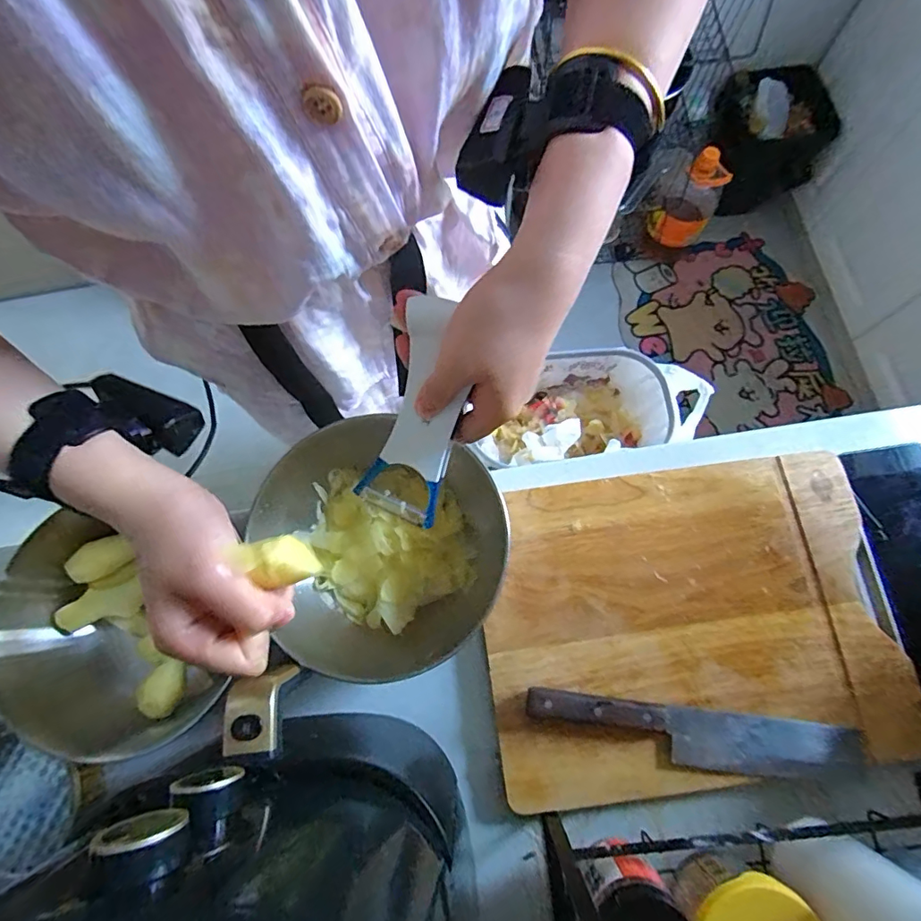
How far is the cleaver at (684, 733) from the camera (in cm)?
43.5
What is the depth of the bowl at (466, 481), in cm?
49.7
